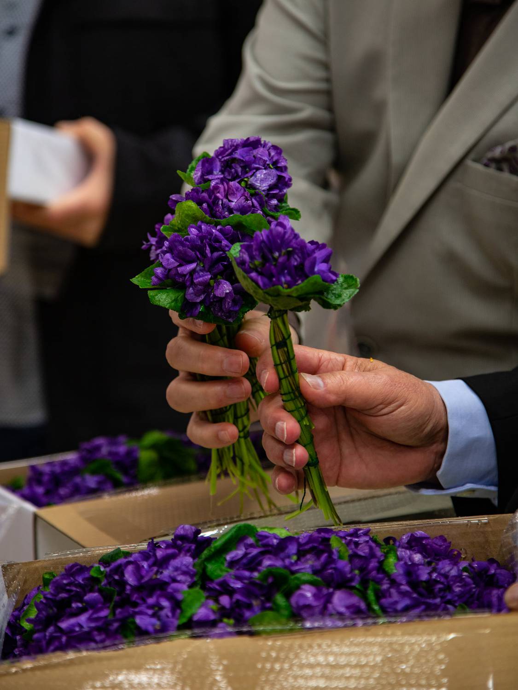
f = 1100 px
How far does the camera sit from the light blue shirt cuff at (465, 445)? around 74.5 cm
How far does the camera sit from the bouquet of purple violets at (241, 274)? around 64.4 cm
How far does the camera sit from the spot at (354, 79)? around 88.4 cm
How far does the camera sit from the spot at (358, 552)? around 65.4 cm
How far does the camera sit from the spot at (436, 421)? around 74.0 cm
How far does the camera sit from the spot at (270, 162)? around 70.3 cm
